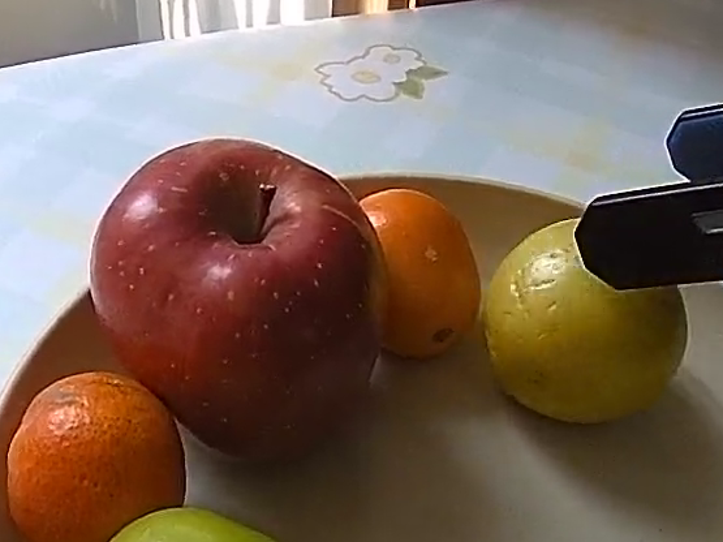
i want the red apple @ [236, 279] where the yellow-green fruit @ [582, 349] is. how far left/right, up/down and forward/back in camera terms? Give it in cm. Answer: Right by 7.6 cm, down by 1.1 cm and forward by 2.3 cm
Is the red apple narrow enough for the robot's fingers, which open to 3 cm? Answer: No
